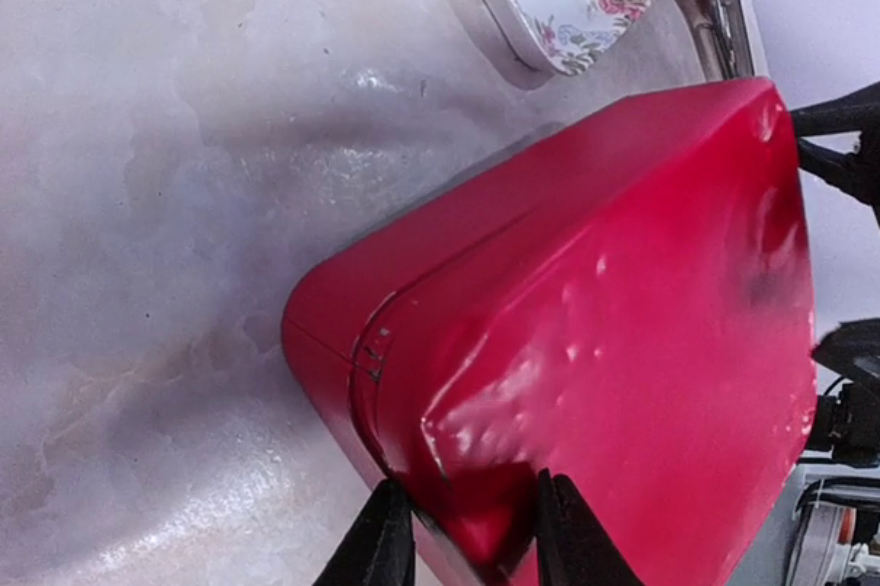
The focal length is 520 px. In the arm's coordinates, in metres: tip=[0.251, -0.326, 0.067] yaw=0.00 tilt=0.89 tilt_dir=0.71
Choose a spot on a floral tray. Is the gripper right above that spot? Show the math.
Floral tray: pixel (560, 6)
Spot straight below the gripper: (473, 498)
Gap right in the image: about 0.111 m
Gap up in the image: about 0.171 m
Image right, in the arm's axes = (cos(yaw), sin(yaw)) = (cos(0.00), sin(0.00)) = (1.000, 0.000)
Image up, in the arm's axes = (-sin(yaw), cos(yaw)) = (0.000, 1.000)
Move = gap right * image right + gap up * image up = 0.111 * (1.000, 0.000) + 0.171 * (0.000, 1.000) = (0.111, 0.171) m
New position = tip + move = (0.251, -0.326) + (0.111, 0.171) = (0.362, -0.155) m
Distance to move = sqrt(0.111^2 + 0.171^2) = 0.204 m
Lined up (within 0.02 m)? 0.204 >= 0.02, so no
